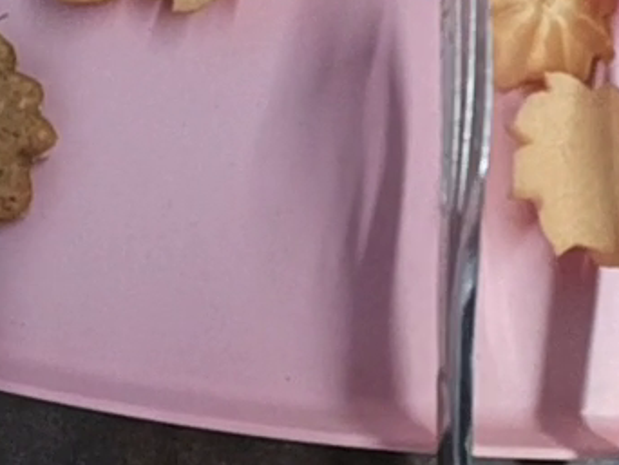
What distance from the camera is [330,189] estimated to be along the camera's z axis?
0.142m

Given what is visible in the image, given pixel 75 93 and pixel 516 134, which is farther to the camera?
pixel 75 93

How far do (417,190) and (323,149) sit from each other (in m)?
0.024

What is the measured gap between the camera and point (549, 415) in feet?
0.441

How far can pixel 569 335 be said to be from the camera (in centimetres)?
13.6

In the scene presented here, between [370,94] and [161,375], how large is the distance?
0.084 metres

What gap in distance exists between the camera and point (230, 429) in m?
0.129

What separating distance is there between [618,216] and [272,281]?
0.081 m

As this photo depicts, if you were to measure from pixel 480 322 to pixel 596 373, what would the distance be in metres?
0.033

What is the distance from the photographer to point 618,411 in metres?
0.134

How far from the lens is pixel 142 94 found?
147mm

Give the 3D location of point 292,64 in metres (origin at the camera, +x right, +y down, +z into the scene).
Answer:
(-0.005, -0.041, 0.145)

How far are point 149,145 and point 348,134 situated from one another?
0.049 meters

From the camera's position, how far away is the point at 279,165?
14.3cm

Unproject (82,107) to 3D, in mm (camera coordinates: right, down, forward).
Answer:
(-59, -32, 148)

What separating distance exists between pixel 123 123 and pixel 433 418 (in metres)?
0.104

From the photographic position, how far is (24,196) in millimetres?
142

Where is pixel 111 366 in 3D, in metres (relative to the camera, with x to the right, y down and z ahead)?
(-0.049, 0.033, 0.143)

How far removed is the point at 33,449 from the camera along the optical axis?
14.7cm
